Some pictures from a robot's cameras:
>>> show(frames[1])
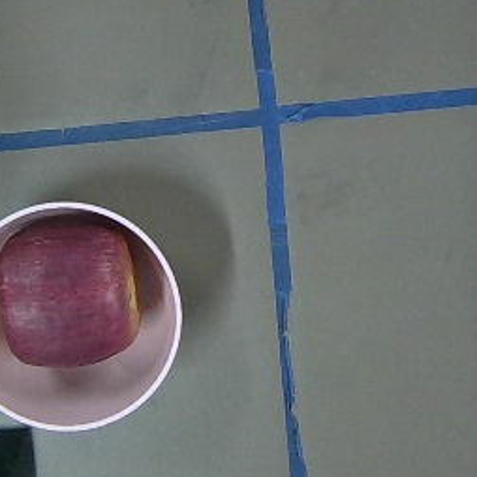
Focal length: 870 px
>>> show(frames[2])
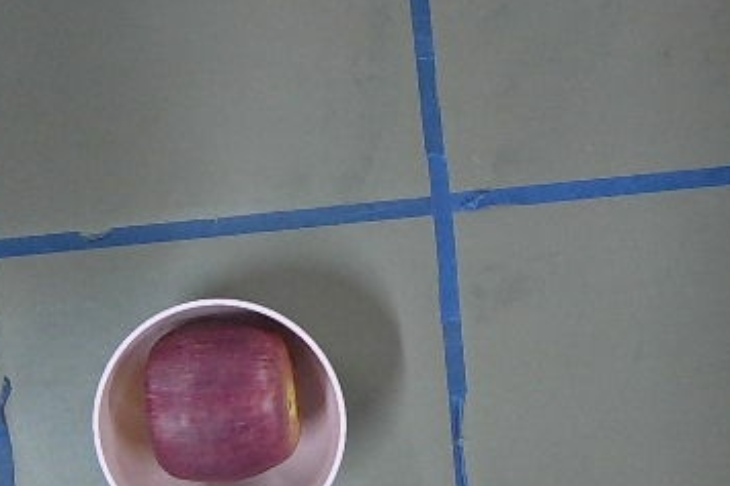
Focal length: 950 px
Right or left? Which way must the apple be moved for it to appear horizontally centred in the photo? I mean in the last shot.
right
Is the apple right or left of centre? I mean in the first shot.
left
